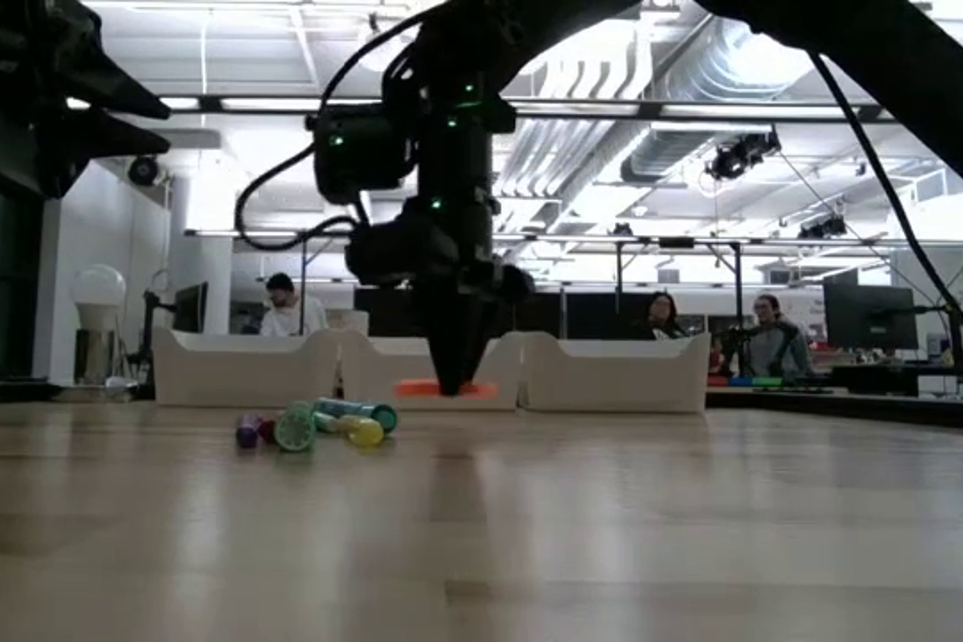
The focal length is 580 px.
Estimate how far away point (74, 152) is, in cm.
43.5
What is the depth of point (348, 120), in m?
0.43
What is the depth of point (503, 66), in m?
0.44
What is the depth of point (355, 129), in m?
0.42
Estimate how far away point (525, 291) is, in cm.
46.9
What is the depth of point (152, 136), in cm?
44.9
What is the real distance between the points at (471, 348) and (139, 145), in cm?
29.2
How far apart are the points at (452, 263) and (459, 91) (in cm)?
15.3
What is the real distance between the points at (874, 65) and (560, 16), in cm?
21.5
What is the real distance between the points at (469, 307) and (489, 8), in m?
0.22
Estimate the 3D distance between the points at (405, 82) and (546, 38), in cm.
11.8
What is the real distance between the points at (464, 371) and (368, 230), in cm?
12.4
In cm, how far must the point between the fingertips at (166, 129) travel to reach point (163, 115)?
1.8
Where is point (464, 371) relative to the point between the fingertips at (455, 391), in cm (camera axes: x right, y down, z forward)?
0.5, -1.5, -1.0
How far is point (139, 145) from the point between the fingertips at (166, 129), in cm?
2.4
